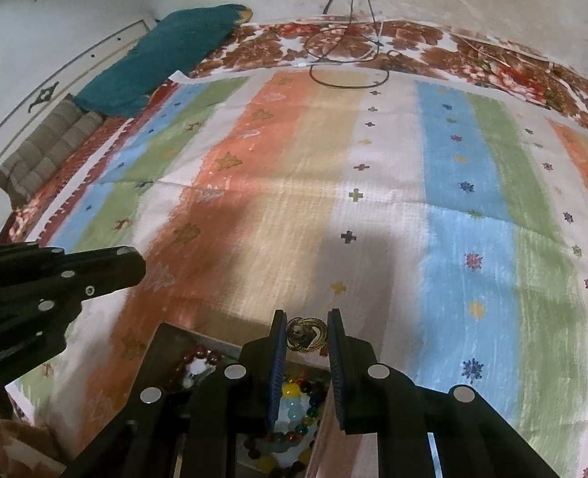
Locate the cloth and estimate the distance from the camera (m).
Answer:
(469, 229), 0.265 m

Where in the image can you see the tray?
(168, 338)

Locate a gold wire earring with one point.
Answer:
[306, 332]

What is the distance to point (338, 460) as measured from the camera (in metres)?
0.163

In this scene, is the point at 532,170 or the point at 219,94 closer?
the point at 532,170

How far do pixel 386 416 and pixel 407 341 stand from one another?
17.7 centimetres

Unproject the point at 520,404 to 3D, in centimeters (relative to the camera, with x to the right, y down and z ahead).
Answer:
(20.3, 14.7, 15.2)

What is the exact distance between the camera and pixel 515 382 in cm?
16.7

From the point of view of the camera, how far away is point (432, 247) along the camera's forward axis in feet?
0.860

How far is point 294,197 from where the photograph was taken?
33.5 centimetres

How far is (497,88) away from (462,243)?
0.548 metres

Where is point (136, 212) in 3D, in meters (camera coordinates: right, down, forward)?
(-0.239, -0.043, 0.370)

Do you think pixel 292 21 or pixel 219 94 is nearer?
pixel 219 94

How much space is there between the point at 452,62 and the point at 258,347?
2.650 feet

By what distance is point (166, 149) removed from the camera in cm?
46.2

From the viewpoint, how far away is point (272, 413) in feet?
0.226

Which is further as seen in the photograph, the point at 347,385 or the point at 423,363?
the point at 423,363

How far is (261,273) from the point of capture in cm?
28.2

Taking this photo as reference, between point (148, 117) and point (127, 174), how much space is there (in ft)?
0.776

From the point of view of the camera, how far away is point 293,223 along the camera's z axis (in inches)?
12.34
